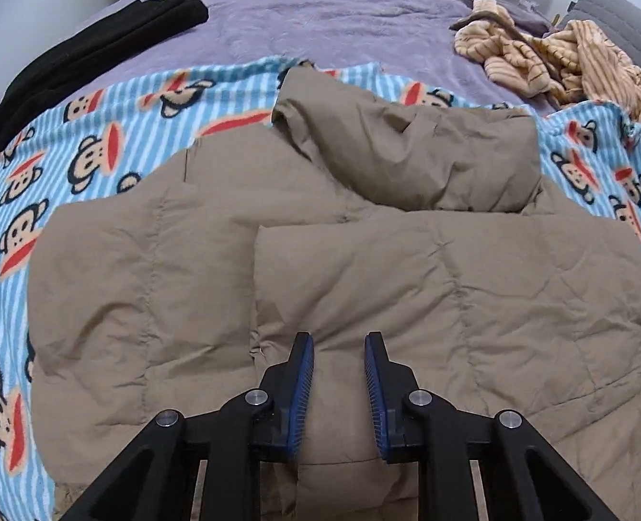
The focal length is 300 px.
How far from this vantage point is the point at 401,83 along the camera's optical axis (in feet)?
1.004

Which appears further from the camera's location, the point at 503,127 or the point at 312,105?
the point at 503,127

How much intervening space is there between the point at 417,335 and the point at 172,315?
11.2 centimetres

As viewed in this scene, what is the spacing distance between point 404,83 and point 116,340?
37.7cm

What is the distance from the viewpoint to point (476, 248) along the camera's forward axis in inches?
5.73

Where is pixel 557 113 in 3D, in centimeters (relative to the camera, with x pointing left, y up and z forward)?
(-37.5, 24.0, 31.5)

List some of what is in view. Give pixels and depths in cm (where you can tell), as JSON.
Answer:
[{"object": "blue striped monkey-print blanket", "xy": [97, 130]}, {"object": "tan puffer jacket", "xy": [384, 273], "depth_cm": 13.5}, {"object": "purple bed cover", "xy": [336, 15], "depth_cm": 43.4}, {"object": "folded black garment", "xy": [97, 48]}, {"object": "crumpled tan striped garment", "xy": [576, 63]}]

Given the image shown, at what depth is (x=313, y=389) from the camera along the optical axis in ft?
0.371

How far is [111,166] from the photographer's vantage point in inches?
8.24

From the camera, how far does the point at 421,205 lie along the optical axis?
0.603 ft

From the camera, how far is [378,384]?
0.087m

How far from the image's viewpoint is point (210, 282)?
128 mm

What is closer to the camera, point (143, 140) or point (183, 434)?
point (183, 434)

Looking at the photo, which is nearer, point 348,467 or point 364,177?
point 348,467

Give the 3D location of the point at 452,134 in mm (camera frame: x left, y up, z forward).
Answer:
(-98, 96, 192)

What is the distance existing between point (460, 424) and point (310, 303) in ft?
0.271

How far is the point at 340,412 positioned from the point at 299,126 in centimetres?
17.1

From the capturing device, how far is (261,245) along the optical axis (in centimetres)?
13.6
